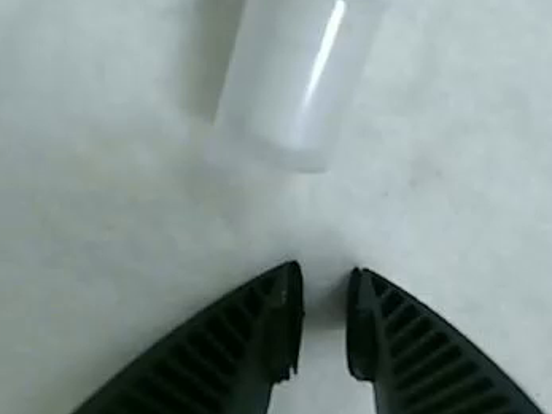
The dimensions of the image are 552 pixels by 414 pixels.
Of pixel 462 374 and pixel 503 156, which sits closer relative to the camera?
pixel 462 374

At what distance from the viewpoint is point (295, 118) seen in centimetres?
10.8

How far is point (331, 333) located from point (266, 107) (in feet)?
0.20

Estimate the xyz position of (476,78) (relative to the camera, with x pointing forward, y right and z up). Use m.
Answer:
(0.138, 0.039, 0.025)

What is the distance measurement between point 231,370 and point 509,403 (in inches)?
1.62

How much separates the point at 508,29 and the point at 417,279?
2.11 inches

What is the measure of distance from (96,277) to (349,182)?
5.1 centimetres

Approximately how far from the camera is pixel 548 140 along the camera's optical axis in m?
0.14

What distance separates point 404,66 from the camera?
136 mm

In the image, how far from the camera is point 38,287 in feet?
0.46

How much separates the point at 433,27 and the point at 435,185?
0.03 meters

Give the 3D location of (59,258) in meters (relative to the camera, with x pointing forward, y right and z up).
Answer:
(0.138, -0.040, -0.010)

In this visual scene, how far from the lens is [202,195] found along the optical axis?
13.8 cm

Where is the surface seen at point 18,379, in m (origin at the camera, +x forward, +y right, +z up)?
(0.143, -0.049, -0.033)

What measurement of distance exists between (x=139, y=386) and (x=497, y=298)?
8.2cm

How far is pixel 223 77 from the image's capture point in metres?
0.13

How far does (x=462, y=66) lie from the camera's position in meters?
0.14

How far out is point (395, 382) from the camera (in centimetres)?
10.3

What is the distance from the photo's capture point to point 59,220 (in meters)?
0.14
